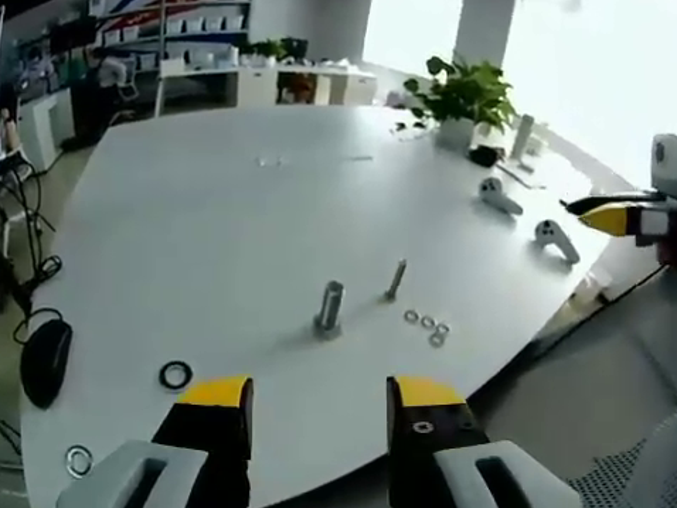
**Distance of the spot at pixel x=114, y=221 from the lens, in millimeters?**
The spot at pixel x=114, y=221 sits about 401 mm away.

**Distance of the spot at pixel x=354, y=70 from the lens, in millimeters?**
The spot at pixel x=354, y=70 sits about 3083 mm away.

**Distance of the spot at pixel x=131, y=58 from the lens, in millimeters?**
The spot at pixel x=131, y=58 sits about 3014 mm away.

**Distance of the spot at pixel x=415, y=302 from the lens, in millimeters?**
The spot at pixel x=415, y=302 sits about 377 mm away.

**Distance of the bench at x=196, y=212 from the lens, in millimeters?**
The bench at x=196, y=212 sits about 452 mm away.

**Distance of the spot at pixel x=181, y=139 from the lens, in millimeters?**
The spot at pixel x=181, y=139 sits about 712 mm away.

